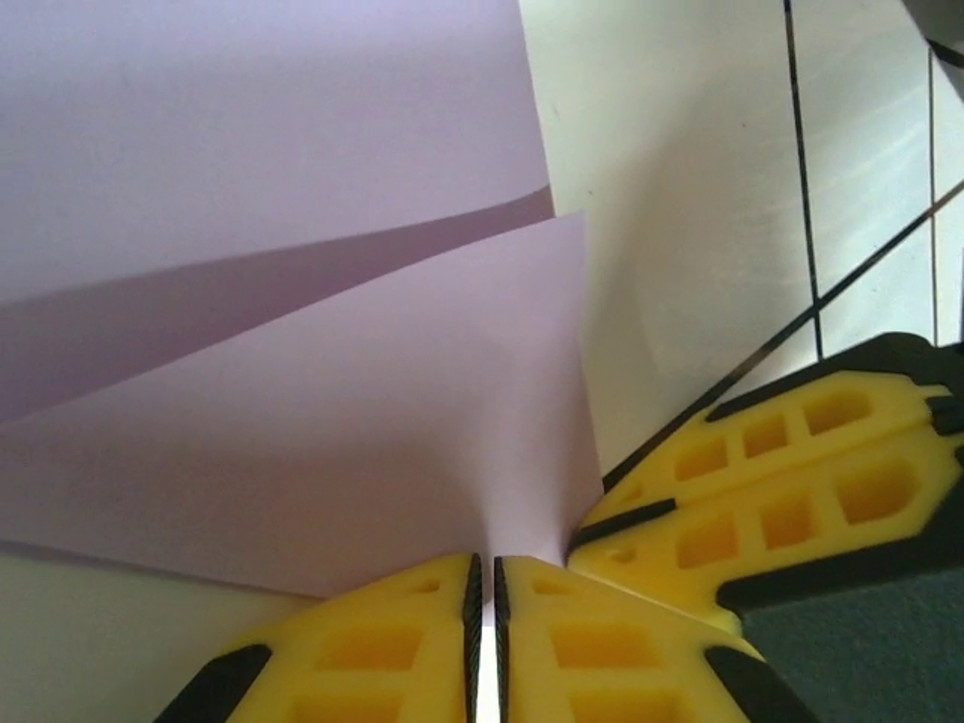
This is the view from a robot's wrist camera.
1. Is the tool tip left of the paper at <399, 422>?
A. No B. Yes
A.
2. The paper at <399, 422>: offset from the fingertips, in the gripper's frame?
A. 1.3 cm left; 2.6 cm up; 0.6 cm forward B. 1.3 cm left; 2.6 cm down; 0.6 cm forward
A.
